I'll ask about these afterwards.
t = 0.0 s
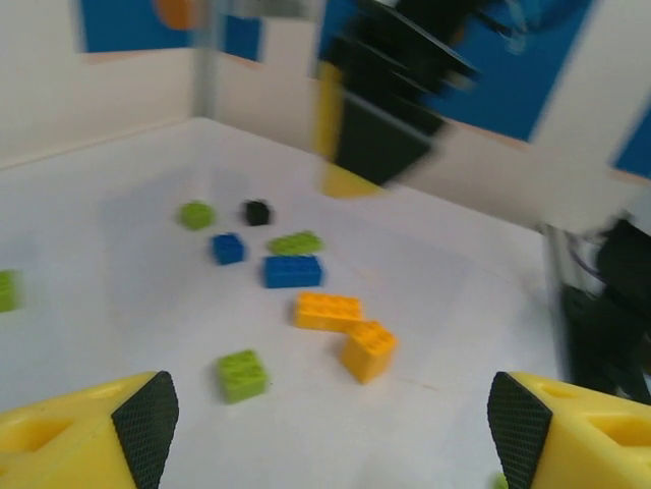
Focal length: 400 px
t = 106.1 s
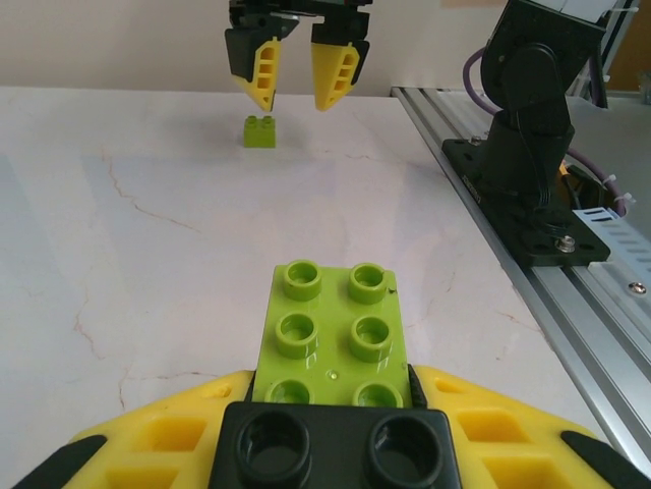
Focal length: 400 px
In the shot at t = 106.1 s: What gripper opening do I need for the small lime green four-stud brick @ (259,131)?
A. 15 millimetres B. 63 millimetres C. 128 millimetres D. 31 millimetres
D. 31 millimetres
